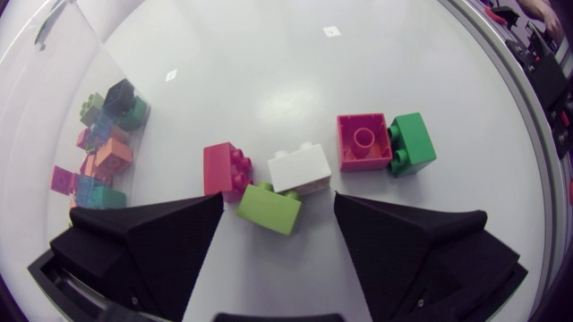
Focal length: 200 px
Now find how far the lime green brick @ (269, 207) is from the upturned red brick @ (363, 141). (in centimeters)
7.3 centimeters.
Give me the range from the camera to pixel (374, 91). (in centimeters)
15.1 centimeters.
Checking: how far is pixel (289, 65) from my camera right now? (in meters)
0.179 meters.
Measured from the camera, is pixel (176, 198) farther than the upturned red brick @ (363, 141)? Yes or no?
Yes.
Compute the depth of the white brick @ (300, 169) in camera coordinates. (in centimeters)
10.8 centimeters.
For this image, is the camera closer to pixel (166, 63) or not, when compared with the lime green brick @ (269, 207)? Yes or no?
No.
